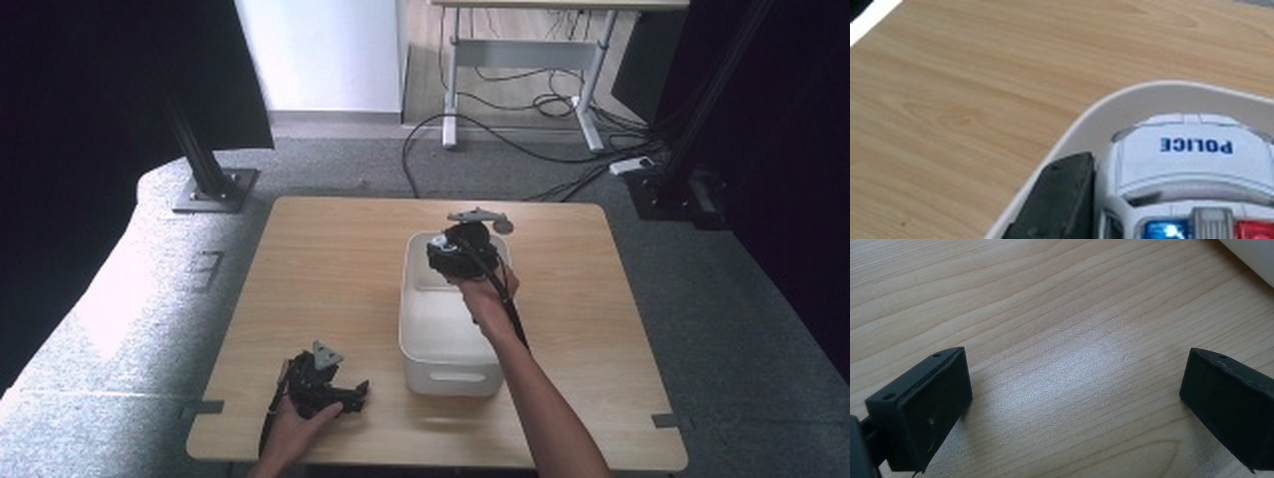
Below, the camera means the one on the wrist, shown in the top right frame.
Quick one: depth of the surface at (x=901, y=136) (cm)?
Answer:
40.5 centimeters
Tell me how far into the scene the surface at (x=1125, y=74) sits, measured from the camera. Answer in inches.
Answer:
15.7 inches
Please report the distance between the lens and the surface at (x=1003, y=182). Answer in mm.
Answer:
354 millimeters
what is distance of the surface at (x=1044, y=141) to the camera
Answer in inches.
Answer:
14.6 inches
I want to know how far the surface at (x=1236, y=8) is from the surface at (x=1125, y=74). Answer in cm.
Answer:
11.9 centimeters
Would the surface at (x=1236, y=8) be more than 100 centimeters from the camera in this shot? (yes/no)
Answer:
no
